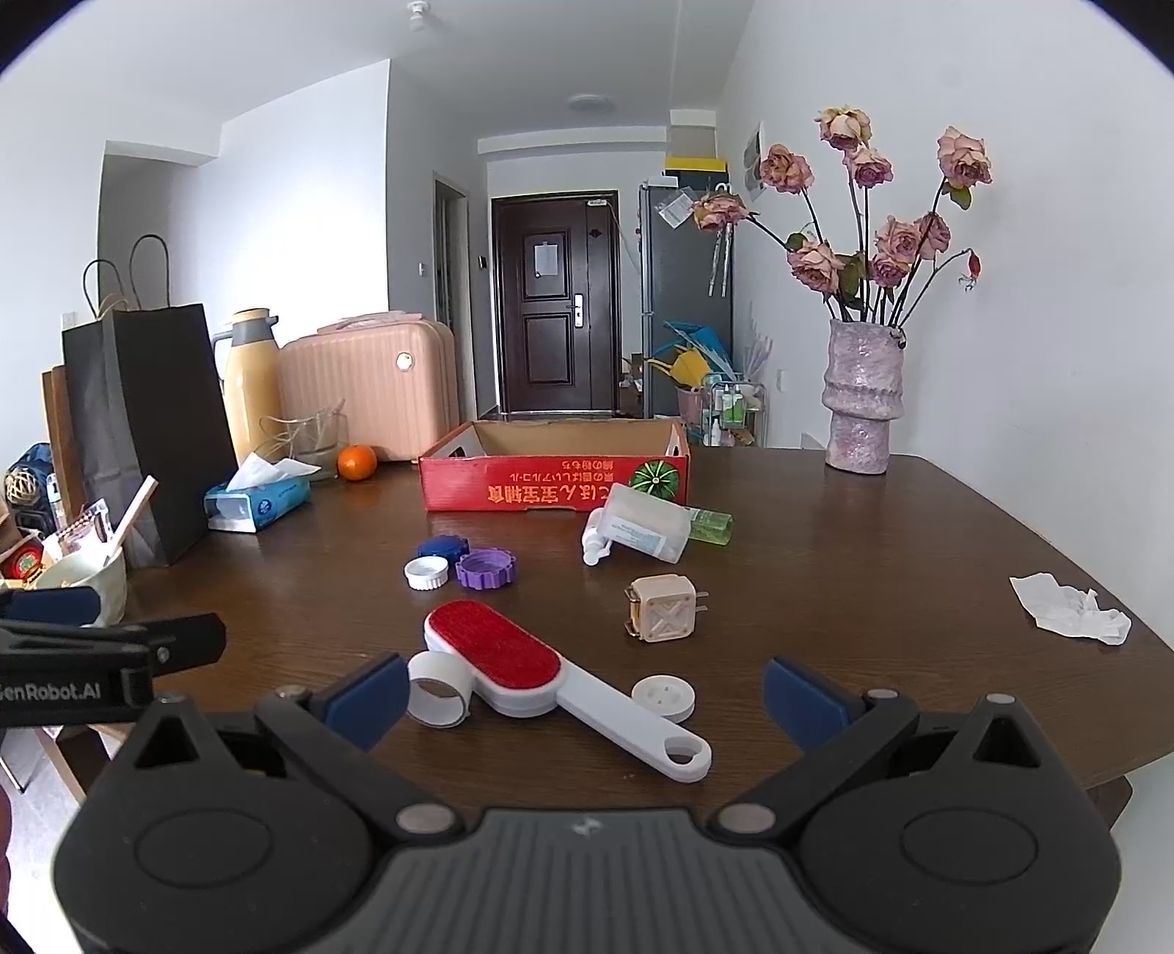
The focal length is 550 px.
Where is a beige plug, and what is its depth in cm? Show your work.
Position in the image: (666, 607)
Edge pixels: (666, 574), (666, 640)
Span in the image = 640 - 574 = 66 px
Actual span ≈ 5.0 cm
Distance from the camera = focal length * actual span / span in the image = 550 * 5.0 / 66 = 41.7 cm
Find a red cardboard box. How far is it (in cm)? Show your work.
Position in the image: (491, 465)
Edge pixels: (420, 468), (688, 463)
Span in the image = sqrt((688 - 420)^2 + (468 - 463)^2) = 268 px
Actual span ≈ 32.4 cm
Distance from the camera = focal length * actual span / span in the image = 550 * 32.4 / 268 = 66.5 cm
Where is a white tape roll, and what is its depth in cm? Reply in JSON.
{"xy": [442, 677], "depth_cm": 30.4}
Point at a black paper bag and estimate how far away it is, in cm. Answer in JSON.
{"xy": [140, 372], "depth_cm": 48.1}
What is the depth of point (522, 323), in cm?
490.7
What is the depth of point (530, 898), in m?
0.044
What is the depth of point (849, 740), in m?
0.071
